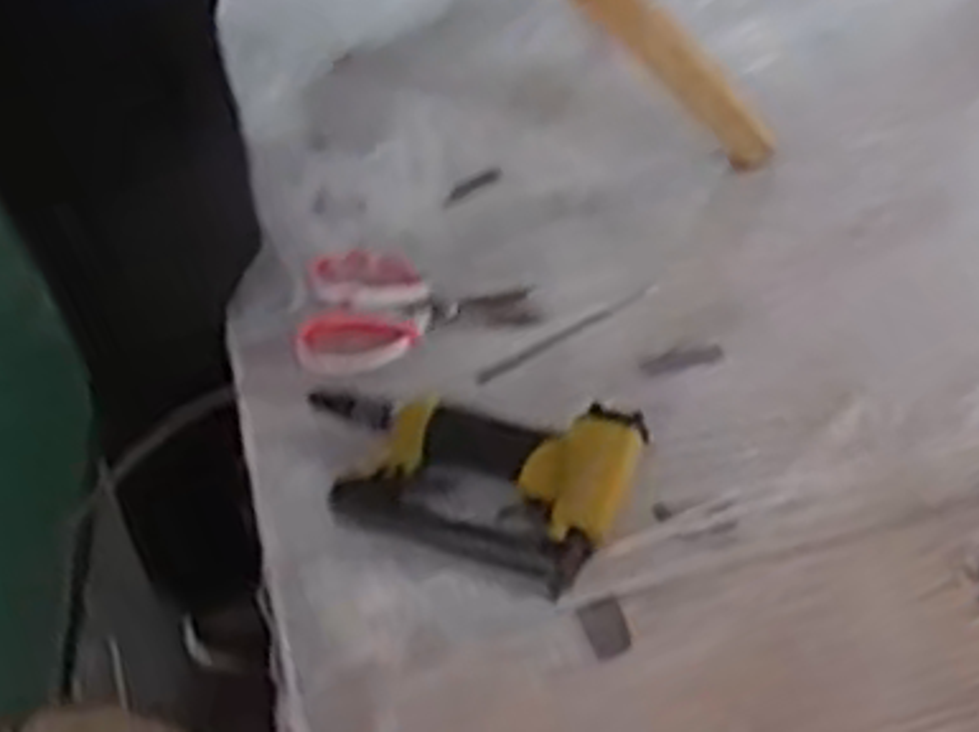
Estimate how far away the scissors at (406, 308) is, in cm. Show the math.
Edges: (295, 332), (532, 290)
Real size parallel to the image plane ≈ 18.4 cm
Size in pixels = √((532 - 295)² + (332 - 290)²) = 241 px
Focal length ≈ 1420 px
Depth = focal length × real size / size in pixels = 1420 × 18.4 / 241 = 108.4 cm
